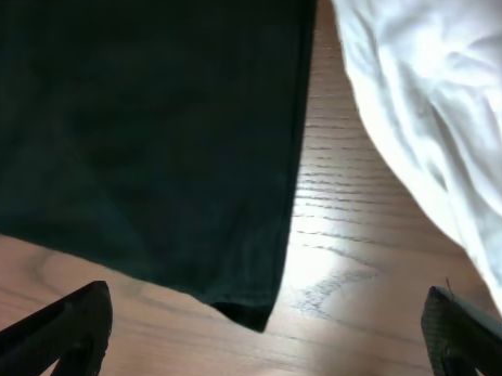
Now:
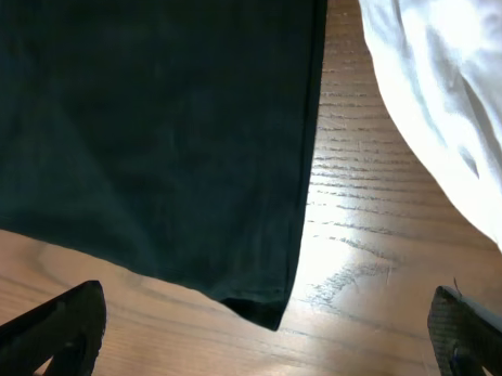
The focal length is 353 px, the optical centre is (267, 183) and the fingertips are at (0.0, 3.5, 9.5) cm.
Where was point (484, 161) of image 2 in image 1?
[450, 177]
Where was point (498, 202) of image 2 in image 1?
[464, 213]
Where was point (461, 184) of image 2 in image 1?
[434, 198]
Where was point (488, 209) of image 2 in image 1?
[456, 219]
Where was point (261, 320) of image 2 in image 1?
[249, 323]
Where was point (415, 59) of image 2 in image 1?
[390, 88]
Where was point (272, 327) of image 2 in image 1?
[261, 331]
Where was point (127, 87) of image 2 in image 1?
[125, 105]
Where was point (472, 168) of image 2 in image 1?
[440, 183]
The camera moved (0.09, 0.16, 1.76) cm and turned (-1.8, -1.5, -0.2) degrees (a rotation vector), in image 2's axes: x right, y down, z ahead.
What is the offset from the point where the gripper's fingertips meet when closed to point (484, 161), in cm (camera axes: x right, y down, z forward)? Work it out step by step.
Same point in image 1: (450, 177)
Lens distortion: small
With the camera's turn undone = (450, 177) rotated by (1.8, 1.5, 0.2) degrees = (462, 166)
Parallax in x = 462 - 484 = -22 px
Pixels from centre = 462 - 267 = 195 px
Depth = (focal length * move right - pixels from centre * move ahead) / parallax = (353 * 0.09 - 195 * 1.76) / (-22) = (31.77 - 343.2) / (-22) = -311.43 / (-22) = 14.2 cm
Right of the camera = (x - centre x) * depth / focal length = (484 - 267) * 14.2 / 353 = 8.7 cm
Down from the camera = (y - centre y) * depth / focal length = (161 - 183) * 14.2 / 353 = -0.9 cm
Offset = (right, down, depth) - fingertips = (8.7, -0.9, 14.2) - (0.0, 3.5, 9.5) = (8.7, -4.4, 4.7) cm
Between the fingers? no
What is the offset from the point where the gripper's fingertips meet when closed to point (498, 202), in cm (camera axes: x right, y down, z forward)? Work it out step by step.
Same point in image 1: (464, 213)
Lens distortion: small
With the camera's turn undone = (464, 213) rotated by (1.8, 1.5, 0.2) degrees = (476, 203)
Parallax in x = 476 - 498 = -22 px
Pixels from centre = 476 - 267 = 209 px
Depth = (focal length * move right - pixels from centre * move ahead) / parallax = (353 * 0.09 - 209 * 1.76) / (-22) = (31.77 - 367.84) / (-22) = -336.07 / (-22) = 15.3 cm
Right of the camera = (x - centre x) * depth / focal length = (498 - 267) * 15.3 / 353 = 10.0 cm
Down from the camera = (y - centre y) * depth / focal length = (202 - 183) * 15.3 / 353 = 0.8 cm
Offset = (right, down, depth) - fingertips = (10.0, 0.8, 15.3) - (0.0, 3.5, 9.5) = (10.0, -2.7, 5.8) cm
Between the fingers? no
